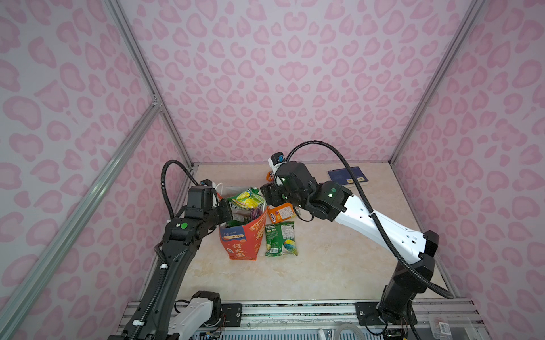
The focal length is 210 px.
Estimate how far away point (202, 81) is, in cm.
90.6
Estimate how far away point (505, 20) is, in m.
0.65
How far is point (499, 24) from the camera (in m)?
0.66
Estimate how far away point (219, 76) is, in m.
0.89
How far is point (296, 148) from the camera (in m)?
0.57
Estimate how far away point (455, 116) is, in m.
0.84
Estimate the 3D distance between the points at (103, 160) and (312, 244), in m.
0.82
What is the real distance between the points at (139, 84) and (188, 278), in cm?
79.4
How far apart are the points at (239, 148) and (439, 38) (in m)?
0.97
